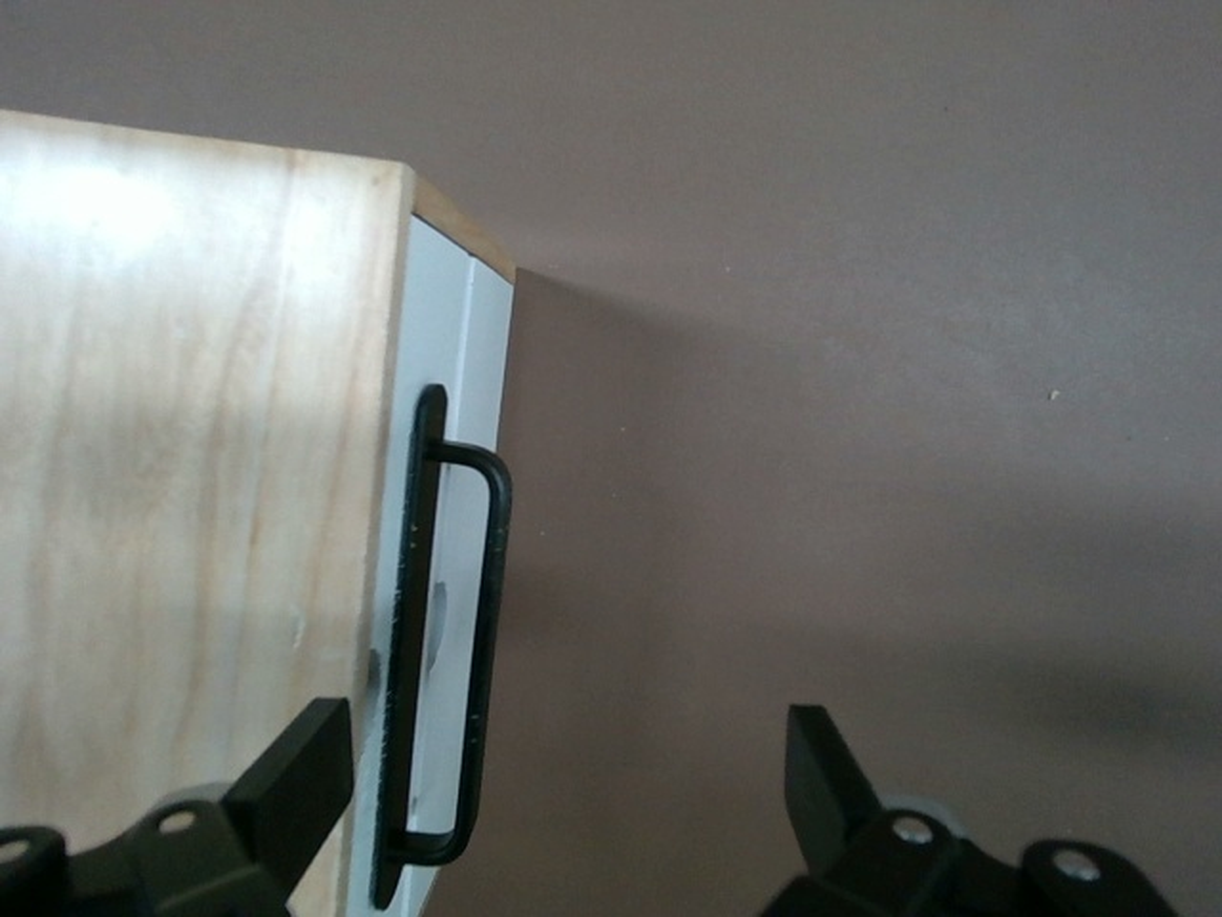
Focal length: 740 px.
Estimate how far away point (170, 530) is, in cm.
22.2
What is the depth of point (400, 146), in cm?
41.2
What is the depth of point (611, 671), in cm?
44.4
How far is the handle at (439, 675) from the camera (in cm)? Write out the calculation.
Actual size ≈ 15.7 cm
Edge pixels: (420, 864), (463, 444)
Size in the image = √((463 − 420)² + (864 − 444)²) = 422 px
Distance = focal length × actual size / size in the image = 740 × 15.7 / 422 = 27.5 cm
